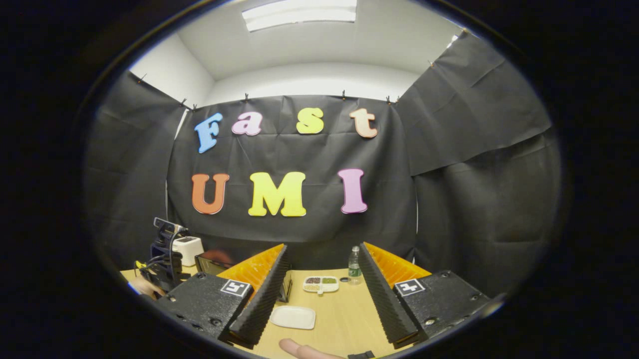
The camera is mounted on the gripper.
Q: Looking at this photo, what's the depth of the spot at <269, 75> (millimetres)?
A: 1496mm
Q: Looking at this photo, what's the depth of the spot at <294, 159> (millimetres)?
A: 1056mm
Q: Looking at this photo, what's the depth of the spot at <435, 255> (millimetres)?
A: 657mm
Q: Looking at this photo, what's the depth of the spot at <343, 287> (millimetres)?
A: 580mm
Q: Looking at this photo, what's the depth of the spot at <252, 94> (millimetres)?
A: 1173mm
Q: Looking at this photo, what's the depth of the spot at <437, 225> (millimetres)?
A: 705mm
